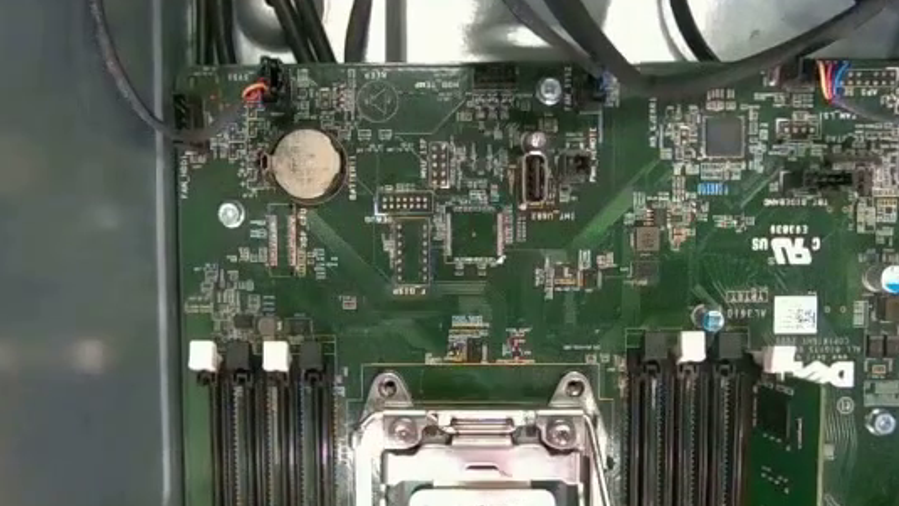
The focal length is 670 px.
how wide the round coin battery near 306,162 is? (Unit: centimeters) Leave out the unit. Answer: 2.2
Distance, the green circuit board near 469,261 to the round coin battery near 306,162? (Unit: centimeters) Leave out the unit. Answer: 5.5
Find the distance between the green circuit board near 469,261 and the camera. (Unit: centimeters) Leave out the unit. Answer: 19.9
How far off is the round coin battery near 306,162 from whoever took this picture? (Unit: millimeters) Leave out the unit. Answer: 192
